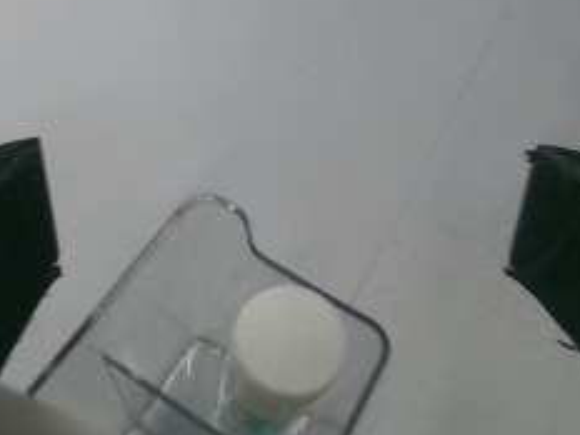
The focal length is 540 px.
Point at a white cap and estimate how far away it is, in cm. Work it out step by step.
Pixel: (288, 338)
Opposite edges: (253, 413), (313, 292)
Span in pixels = sqrt((313 - 253)^2 + (413 - 292)^2) = 135 px
Actual span ≈ 3.1 cm
Distance = focal length * actual span / span in pixels = 540 * 3.1 / 135 = 12.4 cm
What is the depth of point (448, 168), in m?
0.278
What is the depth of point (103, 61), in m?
0.295
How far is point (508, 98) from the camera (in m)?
0.309
